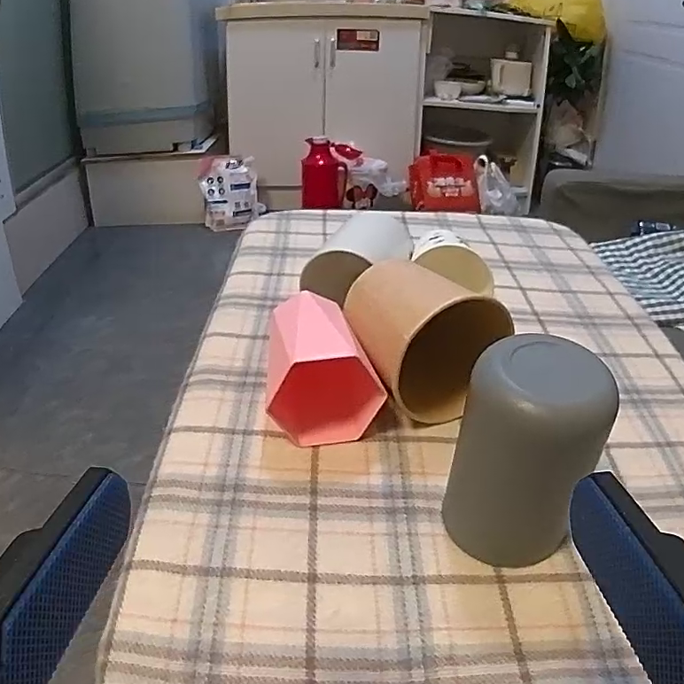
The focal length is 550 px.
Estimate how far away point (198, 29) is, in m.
1.700
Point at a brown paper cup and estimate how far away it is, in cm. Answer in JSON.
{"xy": [400, 315], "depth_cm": 31.8}
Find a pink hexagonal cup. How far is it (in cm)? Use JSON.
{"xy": [326, 392], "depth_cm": 30.7}
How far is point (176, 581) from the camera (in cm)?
23.5
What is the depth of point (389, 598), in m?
0.234
